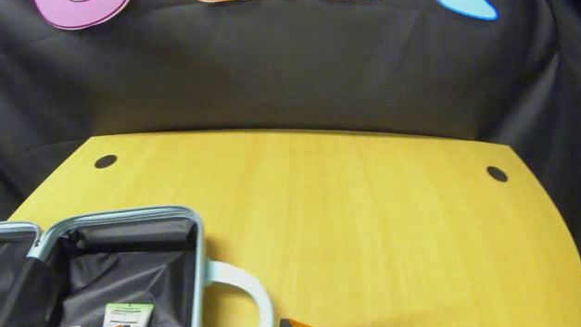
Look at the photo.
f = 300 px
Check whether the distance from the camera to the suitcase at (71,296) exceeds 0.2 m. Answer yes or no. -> Yes
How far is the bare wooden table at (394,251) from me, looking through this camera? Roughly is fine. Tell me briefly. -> Measured from the camera, the bare wooden table at (394,251) is 0.39 m away.
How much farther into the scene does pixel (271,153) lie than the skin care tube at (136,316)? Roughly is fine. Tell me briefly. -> Relative to the skin care tube at (136,316), pixel (271,153) is further back by 0.33 m.
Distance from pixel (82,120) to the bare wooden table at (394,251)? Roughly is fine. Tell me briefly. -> From the bare wooden table at (394,251) to pixel (82,120) it is 0.74 m.
